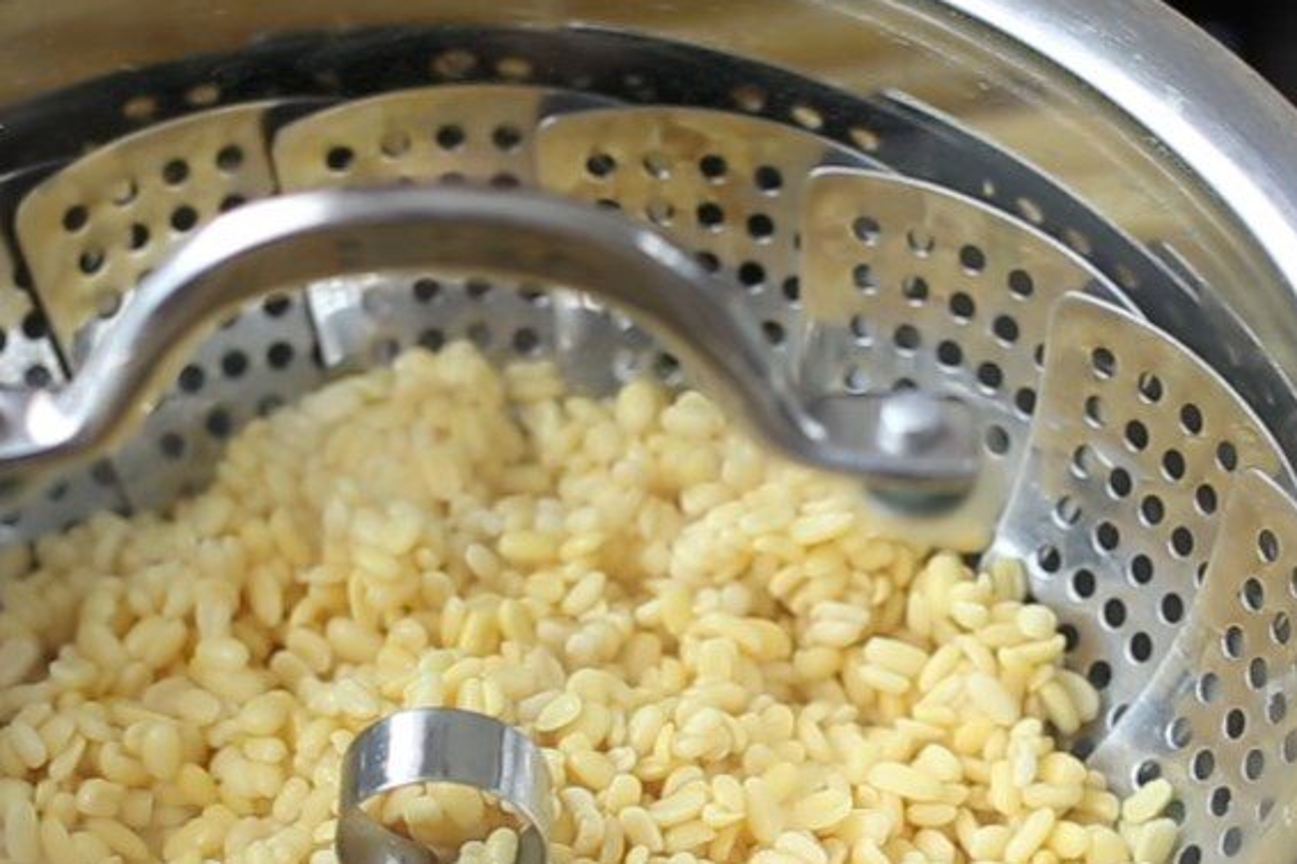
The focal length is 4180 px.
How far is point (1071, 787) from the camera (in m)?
0.48
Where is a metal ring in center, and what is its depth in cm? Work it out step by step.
Location: (427, 766)
Edges: (335, 846), (544, 766)
Size in the image = √((544 − 335)² + (846 − 766)²) = 224 px
Real size ≈ 2.5 cm
Depth = focal length × real size ÷ size in the image = 4180 × 2.5 ÷ 224 = 46.7 cm
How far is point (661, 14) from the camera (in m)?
0.49
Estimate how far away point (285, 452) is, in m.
0.52
